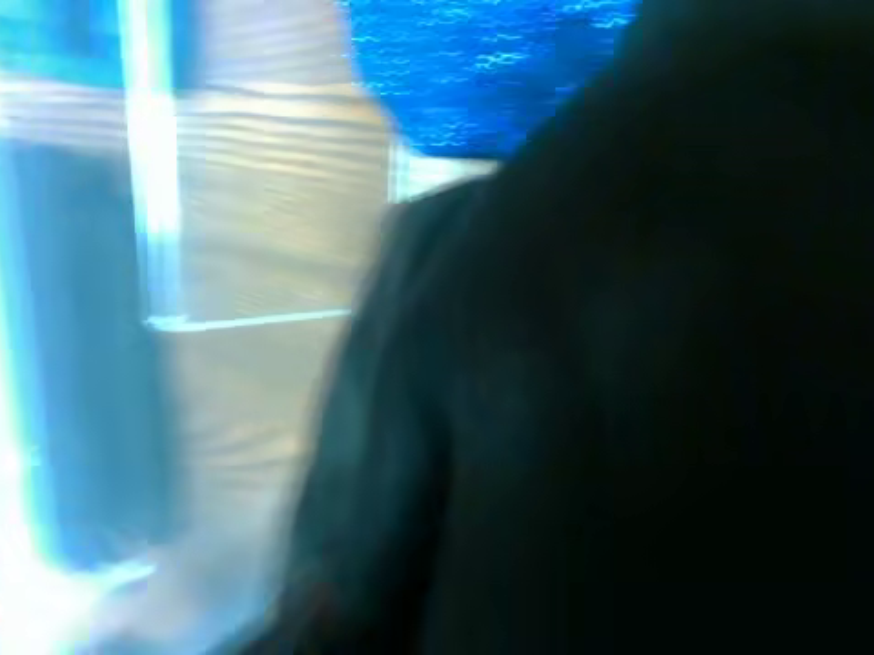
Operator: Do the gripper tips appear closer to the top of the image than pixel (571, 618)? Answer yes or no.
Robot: Yes.
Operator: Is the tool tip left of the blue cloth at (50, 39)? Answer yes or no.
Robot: No
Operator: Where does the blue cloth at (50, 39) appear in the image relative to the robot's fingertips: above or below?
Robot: The blue cloth at (50, 39) appears above the robot's fingertips in the image.
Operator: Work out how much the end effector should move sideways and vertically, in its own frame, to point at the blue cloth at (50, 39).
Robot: Shift 0.255 meters to the left and 0.081 meters up.
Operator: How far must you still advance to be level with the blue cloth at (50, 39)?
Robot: Looks like 0.299 meters.
